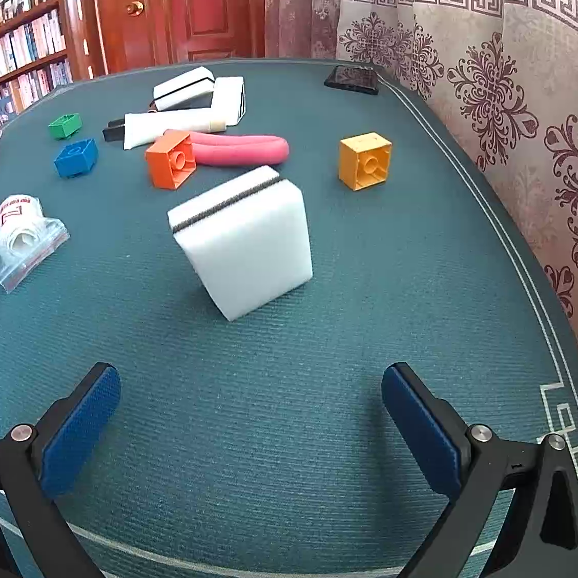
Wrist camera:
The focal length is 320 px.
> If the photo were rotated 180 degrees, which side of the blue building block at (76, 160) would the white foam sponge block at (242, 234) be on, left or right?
left
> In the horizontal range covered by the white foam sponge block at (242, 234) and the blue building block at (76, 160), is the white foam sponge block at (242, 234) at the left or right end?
right
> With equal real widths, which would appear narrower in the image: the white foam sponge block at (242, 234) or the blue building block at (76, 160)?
the blue building block
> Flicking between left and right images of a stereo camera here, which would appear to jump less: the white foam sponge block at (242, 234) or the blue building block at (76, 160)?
the blue building block
